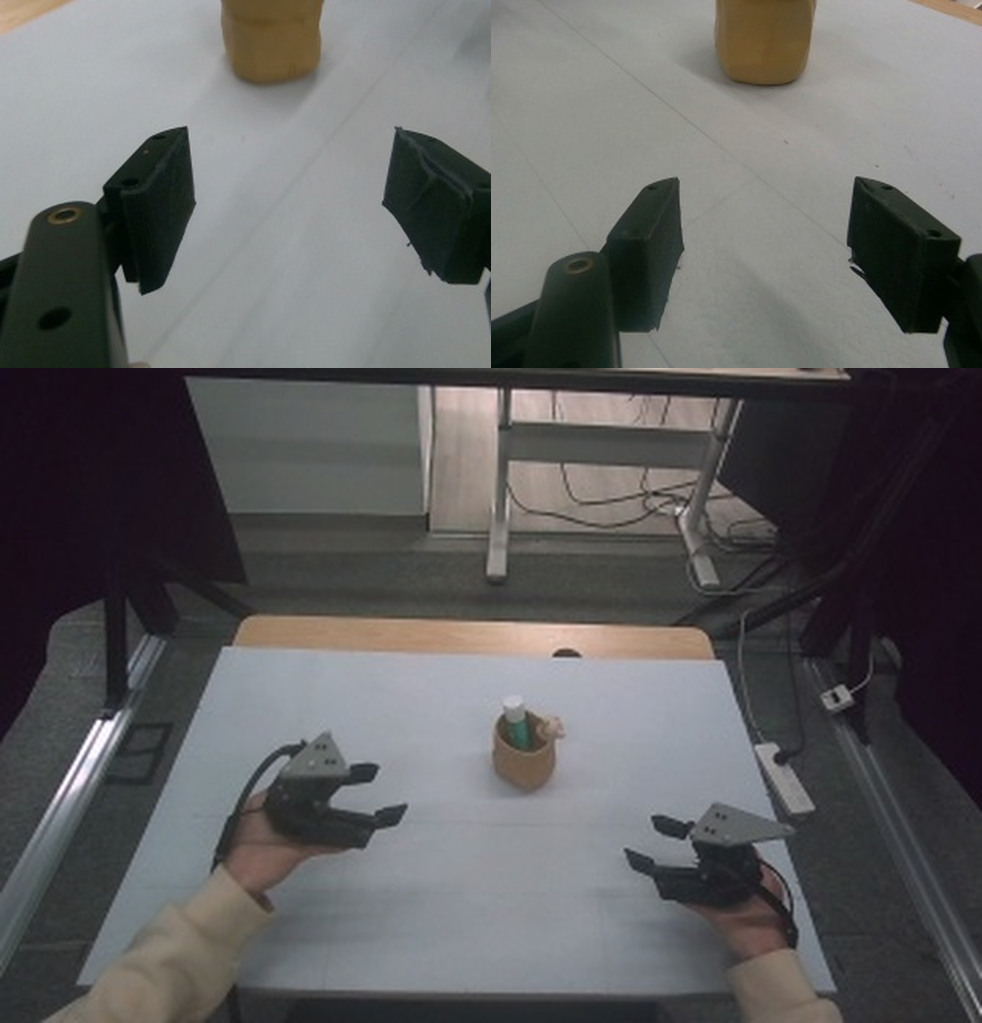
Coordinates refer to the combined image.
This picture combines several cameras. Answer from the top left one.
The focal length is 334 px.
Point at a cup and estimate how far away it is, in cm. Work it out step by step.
Pixel: (272, 39)
Opposite edges: (224, 41), (320, 41)
Apparent span = 320 - 224 = 96 px
Actual span ≈ 7.5 cm
Depth = focal length × actual span / apparent span = 334 × 7.5 / 96 = 26.1 cm
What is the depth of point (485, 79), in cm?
30.2
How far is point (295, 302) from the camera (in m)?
0.18
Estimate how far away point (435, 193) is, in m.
0.09
